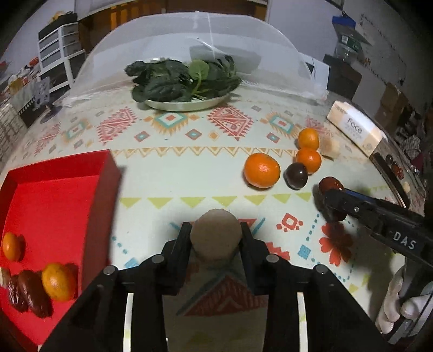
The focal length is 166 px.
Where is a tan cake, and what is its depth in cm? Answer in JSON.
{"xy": [215, 235], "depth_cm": 10.2}
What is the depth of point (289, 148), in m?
0.215
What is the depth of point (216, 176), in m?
0.171
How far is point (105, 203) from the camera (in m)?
0.119
